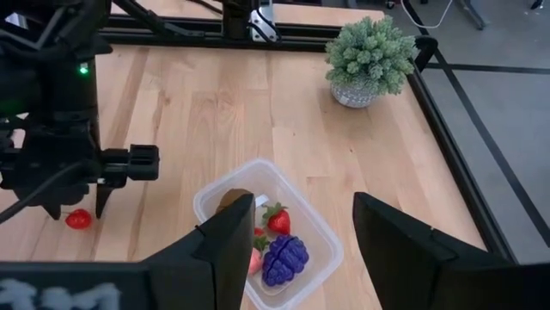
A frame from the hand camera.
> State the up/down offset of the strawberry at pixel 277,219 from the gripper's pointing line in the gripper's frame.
Down by 14.7 centimetres
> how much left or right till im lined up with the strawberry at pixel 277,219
Left by 1.0 centimetres
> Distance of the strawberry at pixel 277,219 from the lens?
~36.3 centimetres
